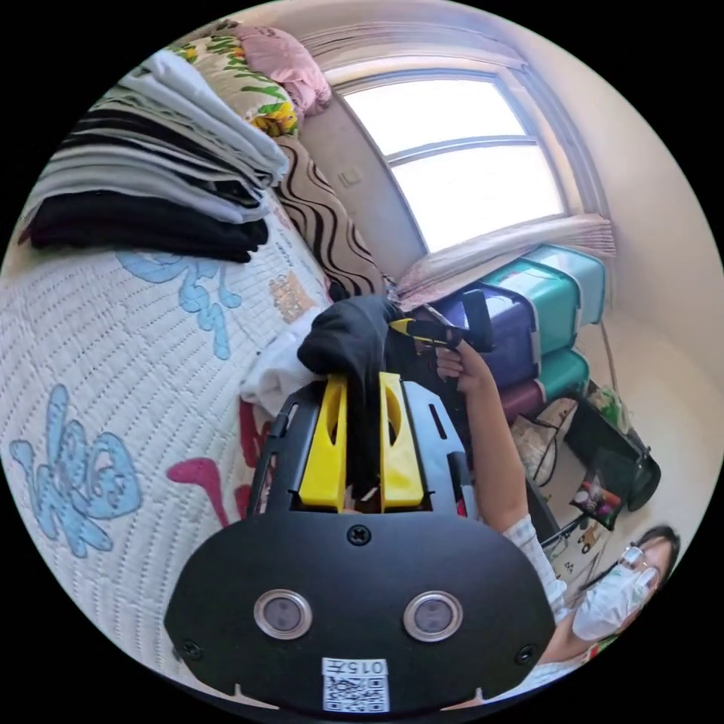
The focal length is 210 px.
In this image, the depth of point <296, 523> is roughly 5 centimetres.
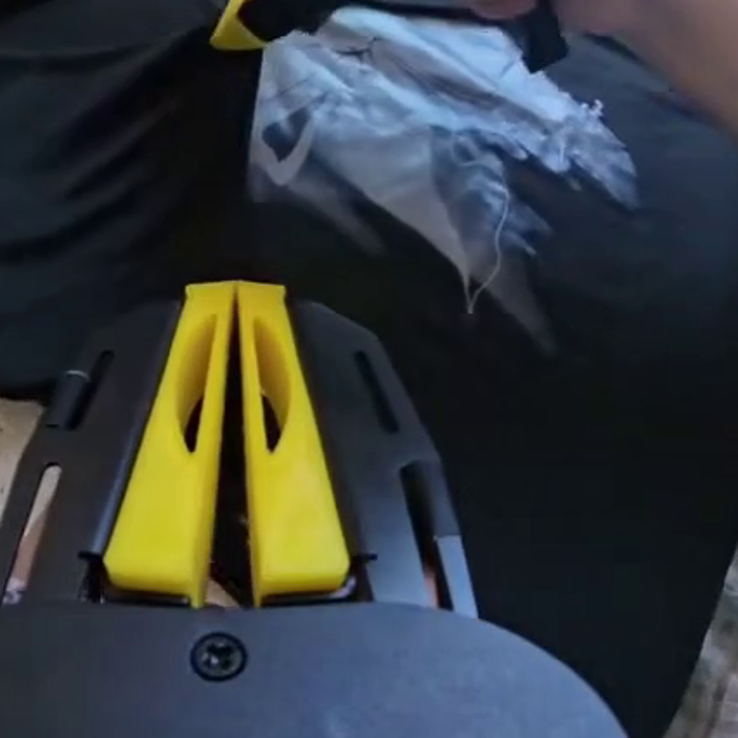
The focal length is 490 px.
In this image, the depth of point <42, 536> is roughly 6 centimetres.
